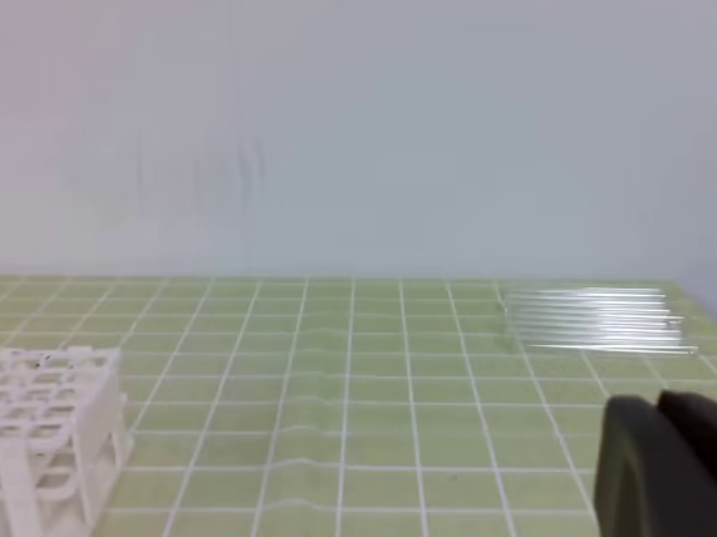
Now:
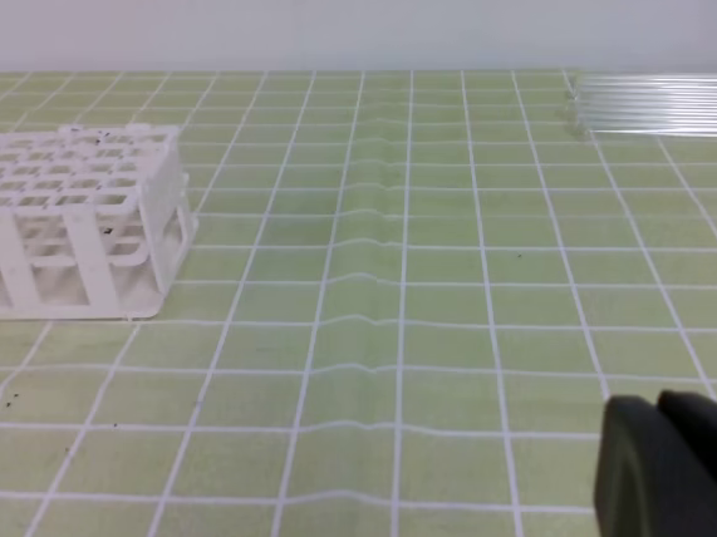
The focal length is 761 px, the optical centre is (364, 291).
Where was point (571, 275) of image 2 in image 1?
[506, 499]
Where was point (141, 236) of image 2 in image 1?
[72, 467]
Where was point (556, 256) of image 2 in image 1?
[491, 478]
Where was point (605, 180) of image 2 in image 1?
[535, 395]
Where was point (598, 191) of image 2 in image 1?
[529, 407]
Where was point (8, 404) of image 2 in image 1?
out of view
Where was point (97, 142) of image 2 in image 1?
[37, 366]
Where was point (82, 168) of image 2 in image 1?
[19, 395]
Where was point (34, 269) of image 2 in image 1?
out of view
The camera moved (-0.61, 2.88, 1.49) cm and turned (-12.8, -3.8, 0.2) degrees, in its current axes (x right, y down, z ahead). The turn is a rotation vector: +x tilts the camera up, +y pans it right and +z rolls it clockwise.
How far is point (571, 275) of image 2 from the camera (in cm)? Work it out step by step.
In image 1: (506, 499)
Lens distortion: small
Corrected for the turn = (506, 499) rotated by (12.8, 3.8, -0.2) degrees = (554, 325)
Shift in y = 325 - 275 = 50 px
Pixels from centre = 325 - 291 = 34 px
Depth = (focal length × move down - pixels from centre × move ahead) / shift = (761 × 2.88 - 34 × 1.49) / 50 = (2191.68 - 50.66) / 50 = 2141.02 / 50 = 42.8 cm
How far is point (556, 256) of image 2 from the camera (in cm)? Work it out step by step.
In image 1: (491, 478)
Lens distortion: small
Corrected for the turn = (491, 478) rotated by (12.8, 3.8, -0.2) degrees = (540, 305)
Shift in y = 305 - 256 = 49 px
Pixels from centre = 305 - 291 = 14 px
Depth = (focal length × move down - pixels from centre × move ahead) / shift = (761 × 2.88 - 14 × 1.49) / 49 = (2191.68 - 20.86) / 49 = 2170.82 / 49 = 44.3 cm
